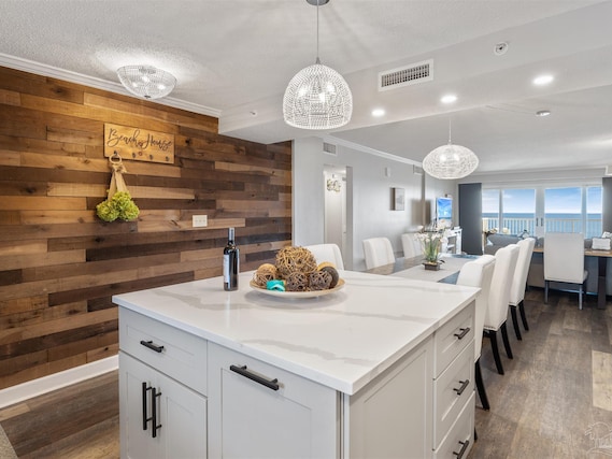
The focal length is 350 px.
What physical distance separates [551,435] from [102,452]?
8.16 ft

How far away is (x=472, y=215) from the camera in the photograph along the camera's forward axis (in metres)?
9.66

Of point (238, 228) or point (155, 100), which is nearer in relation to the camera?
point (155, 100)

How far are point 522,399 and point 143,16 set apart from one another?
3338 millimetres

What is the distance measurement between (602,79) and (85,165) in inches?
141

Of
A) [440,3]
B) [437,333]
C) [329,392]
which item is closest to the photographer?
[329,392]

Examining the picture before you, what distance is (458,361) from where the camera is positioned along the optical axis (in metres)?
1.49

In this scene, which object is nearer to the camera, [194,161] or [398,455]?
[398,455]

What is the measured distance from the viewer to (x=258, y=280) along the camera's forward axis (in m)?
1.54

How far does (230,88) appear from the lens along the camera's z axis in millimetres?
2976

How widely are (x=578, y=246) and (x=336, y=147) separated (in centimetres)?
348

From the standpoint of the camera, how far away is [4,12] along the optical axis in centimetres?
182

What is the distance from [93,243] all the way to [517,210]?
386 inches

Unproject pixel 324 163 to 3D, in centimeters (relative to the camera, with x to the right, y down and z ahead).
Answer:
(26, -95, 504)

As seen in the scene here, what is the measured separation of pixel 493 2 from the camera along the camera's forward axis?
5.90 feet

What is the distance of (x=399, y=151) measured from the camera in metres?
6.16

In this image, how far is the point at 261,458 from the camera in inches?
38.5

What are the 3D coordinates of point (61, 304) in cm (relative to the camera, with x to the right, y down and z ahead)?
(-185, 57, 261)

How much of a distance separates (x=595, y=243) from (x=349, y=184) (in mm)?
3529

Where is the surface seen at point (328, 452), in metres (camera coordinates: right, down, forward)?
(0.05, 0.53, 0.83)

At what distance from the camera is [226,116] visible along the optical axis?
357cm

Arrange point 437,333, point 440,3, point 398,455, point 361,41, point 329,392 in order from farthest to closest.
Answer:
point 361,41, point 440,3, point 437,333, point 398,455, point 329,392

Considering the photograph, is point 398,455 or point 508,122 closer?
point 398,455
